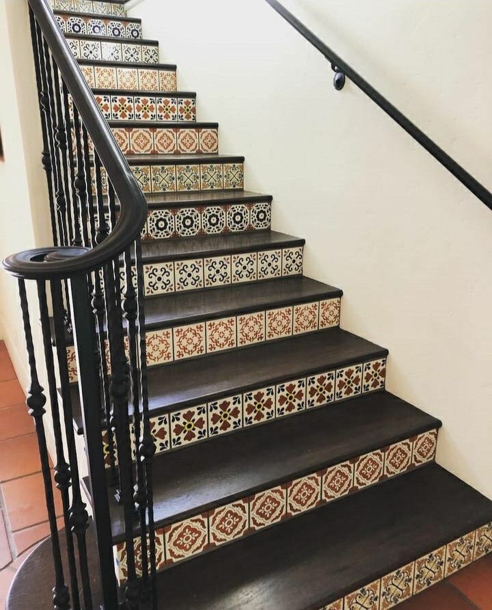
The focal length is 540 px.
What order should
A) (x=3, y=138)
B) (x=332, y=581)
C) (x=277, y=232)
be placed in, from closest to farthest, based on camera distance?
(x=332, y=581) → (x=3, y=138) → (x=277, y=232)

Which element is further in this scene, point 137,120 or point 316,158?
point 137,120

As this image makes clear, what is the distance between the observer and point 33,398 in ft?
3.93

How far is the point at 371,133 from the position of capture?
7.09 ft

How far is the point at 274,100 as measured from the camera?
272cm

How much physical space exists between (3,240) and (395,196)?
7.46 feet

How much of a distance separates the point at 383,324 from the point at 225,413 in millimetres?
798

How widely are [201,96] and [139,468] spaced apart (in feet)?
8.55

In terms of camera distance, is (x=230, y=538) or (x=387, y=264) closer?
(x=230, y=538)

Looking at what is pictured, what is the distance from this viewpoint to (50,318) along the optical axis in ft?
7.05

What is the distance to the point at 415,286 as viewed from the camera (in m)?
2.08

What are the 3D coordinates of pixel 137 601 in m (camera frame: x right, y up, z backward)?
(-0.28, -0.75, -1.36)

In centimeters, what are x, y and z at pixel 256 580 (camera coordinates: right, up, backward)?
(3, -81, -157)

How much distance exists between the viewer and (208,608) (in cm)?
147

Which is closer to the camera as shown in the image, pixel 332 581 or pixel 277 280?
pixel 332 581

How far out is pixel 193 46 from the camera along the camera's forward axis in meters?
3.34

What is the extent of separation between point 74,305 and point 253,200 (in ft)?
5.85

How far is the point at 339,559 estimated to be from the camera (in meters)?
1.65

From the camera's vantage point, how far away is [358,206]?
2295 mm

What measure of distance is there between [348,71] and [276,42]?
0.77m

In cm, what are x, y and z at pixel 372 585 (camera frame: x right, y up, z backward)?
(39, -85, -163)

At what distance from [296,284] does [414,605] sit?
1403 mm

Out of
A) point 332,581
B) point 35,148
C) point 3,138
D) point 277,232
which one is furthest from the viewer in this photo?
point 277,232
